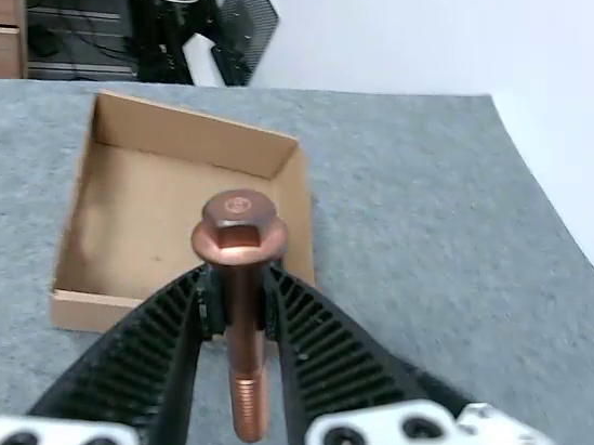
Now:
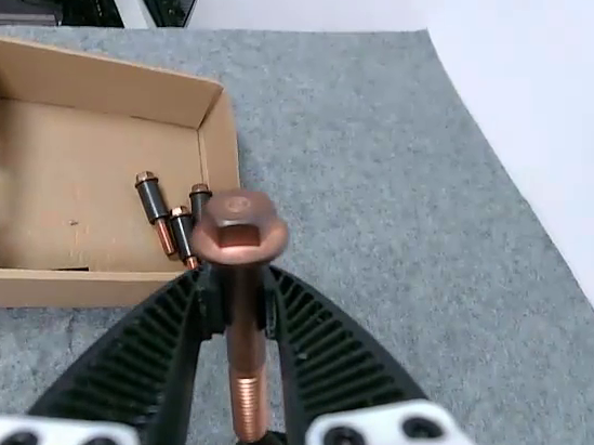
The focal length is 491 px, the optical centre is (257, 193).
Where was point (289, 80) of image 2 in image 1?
[355, 137]
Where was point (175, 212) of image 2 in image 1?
hidden
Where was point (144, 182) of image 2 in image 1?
hidden
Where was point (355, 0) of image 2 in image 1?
[419, 64]
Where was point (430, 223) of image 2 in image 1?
[492, 282]
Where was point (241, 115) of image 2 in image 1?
[309, 167]
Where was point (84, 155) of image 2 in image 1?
[169, 197]
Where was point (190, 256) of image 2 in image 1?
hidden
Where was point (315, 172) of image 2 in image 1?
[378, 225]
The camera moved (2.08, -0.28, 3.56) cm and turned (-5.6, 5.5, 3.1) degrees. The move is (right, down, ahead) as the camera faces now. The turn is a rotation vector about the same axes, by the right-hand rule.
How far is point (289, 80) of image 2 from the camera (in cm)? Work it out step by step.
Same point in image 1: (355, 137)
Lens distortion: small
Corrected for the turn = (355, 137) rotated by (5.6, -5.5, -3.1) degrees = (303, 85)
Shift in x = 303 - 289 = 14 px
Pixels from centre = 303 - 257 = 46 px
Depth = (focal length * move right - pixels from centre * move ahead) / shift = (491 * 2.08 - 46 * 3.56) / 14 = (1021.28 - 163.76) / 14 = 857.52 / 14 = 61.3 cm
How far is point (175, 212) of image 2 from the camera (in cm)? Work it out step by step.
Same point in image 1: hidden, so can't triangulate
Estimated depth: about 43.6 cm
